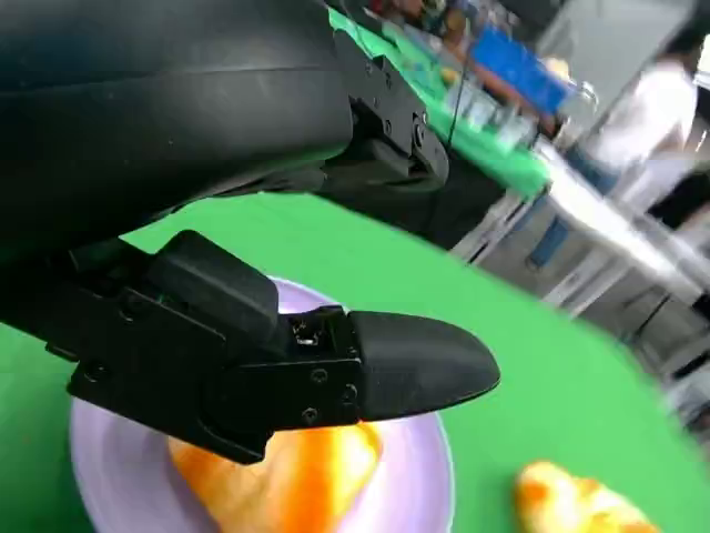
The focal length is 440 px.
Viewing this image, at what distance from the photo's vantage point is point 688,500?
41.5cm

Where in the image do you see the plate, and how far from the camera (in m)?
(101, 468), 0.170 m

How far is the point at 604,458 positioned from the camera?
39.3cm

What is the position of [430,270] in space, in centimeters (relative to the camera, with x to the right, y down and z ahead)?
(8.0, 0.2, 50.2)

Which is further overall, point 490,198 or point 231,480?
point 490,198

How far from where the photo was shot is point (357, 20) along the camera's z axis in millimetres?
1110

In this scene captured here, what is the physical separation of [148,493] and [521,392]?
32.6cm

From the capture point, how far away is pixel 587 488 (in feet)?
1.01

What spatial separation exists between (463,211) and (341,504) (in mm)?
895

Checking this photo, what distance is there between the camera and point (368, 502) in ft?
0.76

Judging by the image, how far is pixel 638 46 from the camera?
1128 mm

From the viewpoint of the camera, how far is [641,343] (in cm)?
316.9

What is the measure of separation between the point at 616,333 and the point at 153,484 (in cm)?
349.4

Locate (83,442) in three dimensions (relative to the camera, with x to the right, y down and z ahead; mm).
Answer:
(-106, 67, 165)

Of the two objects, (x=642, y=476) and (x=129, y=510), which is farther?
(x=642, y=476)

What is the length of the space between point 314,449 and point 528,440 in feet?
0.79

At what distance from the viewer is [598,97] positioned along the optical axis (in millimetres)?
1184

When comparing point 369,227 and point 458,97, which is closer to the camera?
point 369,227
